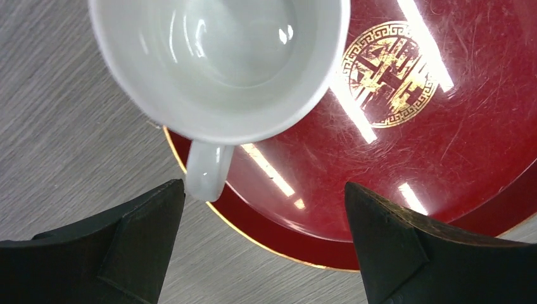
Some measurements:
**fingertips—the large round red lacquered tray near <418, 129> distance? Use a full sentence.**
The Euclidean distance from the gripper fingertips to the large round red lacquered tray near <418, 129> is 13 cm.

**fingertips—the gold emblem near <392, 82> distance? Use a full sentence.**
The Euclidean distance from the gripper fingertips to the gold emblem near <392, 82> is 12 cm.

